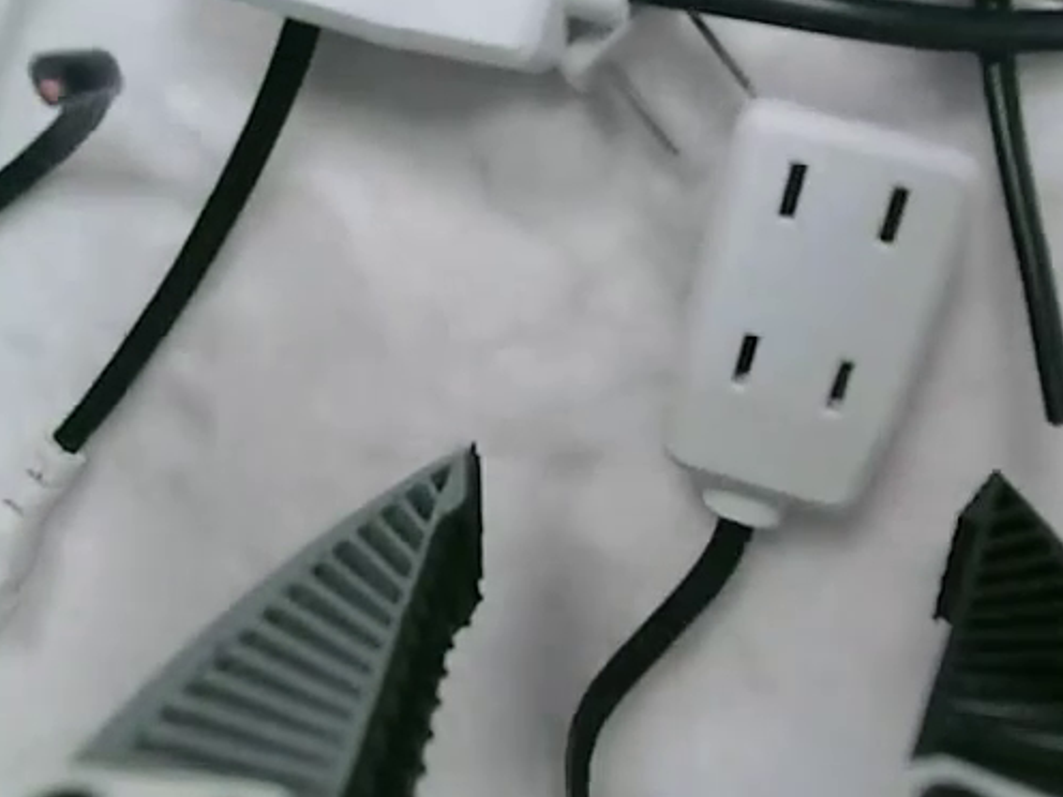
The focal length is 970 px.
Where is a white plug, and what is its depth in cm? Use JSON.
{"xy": [834, 232], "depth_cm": 12.4}
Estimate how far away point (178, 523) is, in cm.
17.5
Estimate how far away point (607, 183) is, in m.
0.145
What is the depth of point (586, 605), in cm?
16.0
